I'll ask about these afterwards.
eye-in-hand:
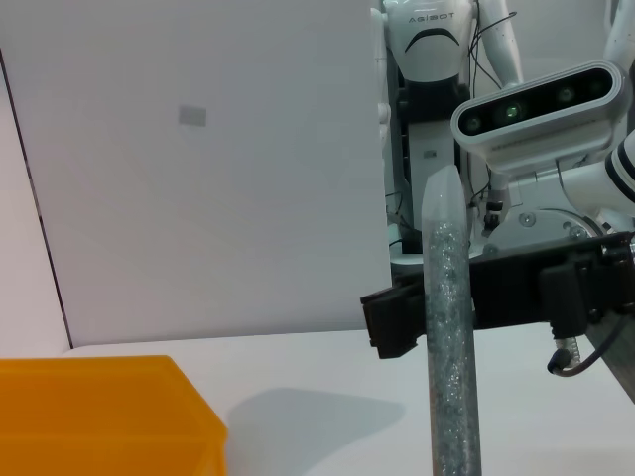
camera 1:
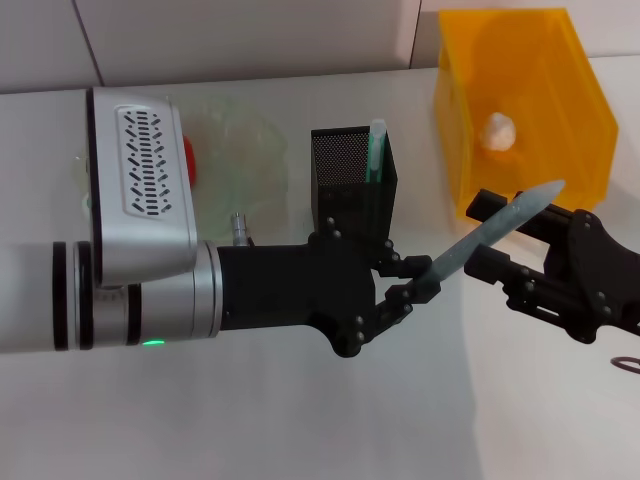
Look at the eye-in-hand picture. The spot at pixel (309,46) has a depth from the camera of 63.6 cm.
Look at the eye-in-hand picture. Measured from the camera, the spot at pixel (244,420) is 55.2 cm away.
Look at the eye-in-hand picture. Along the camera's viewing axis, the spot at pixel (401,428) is 51.3 cm out.
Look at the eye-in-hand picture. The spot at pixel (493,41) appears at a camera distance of 208.9 cm.
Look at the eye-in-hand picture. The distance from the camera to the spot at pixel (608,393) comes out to 52.8 cm.
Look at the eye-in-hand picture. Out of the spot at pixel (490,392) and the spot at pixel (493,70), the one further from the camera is the spot at pixel (493,70).
